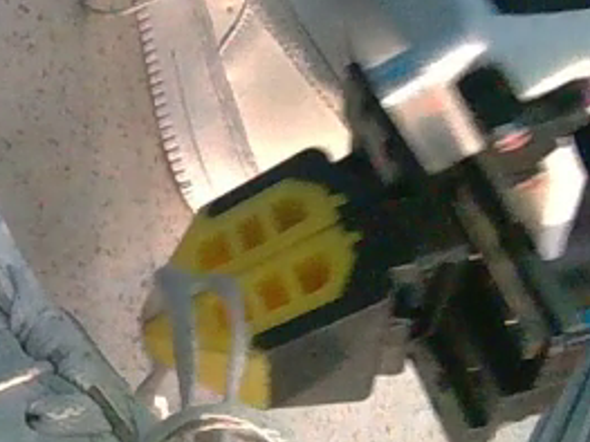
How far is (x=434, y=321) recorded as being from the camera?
0.795ft

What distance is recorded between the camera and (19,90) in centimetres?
30.2

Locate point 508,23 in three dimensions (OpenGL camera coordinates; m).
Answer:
(0.042, 0.039, -0.178)

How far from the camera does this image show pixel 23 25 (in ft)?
1.02

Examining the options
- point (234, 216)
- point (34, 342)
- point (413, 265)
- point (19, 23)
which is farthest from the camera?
point (19, 23)

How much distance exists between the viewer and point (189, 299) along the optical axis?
233 millimetres

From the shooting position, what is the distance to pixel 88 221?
317 mm

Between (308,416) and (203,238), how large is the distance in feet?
0.60

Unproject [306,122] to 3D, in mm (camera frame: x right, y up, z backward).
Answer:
(4, 37, -332)

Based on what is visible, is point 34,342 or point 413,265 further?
point 413,265

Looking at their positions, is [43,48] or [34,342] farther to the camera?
[43,48]

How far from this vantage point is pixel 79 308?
30.4 centimetres

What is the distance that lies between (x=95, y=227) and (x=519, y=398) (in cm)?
16.3

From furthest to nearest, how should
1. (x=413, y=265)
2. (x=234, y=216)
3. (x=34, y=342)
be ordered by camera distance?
(x=234, y=216) → (x=413, y=265) → (x=34, y=342)

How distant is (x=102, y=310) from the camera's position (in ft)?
1.02

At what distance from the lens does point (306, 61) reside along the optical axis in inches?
12.73

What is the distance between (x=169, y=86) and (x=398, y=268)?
170 millimetres

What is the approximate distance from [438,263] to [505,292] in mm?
17

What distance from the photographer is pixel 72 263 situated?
306 mm

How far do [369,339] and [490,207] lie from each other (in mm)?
45

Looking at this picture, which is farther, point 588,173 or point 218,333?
point 588,173

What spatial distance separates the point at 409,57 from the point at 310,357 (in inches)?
3.42

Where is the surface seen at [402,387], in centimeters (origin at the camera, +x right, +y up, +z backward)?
(5.6, -8.9, -48.6)
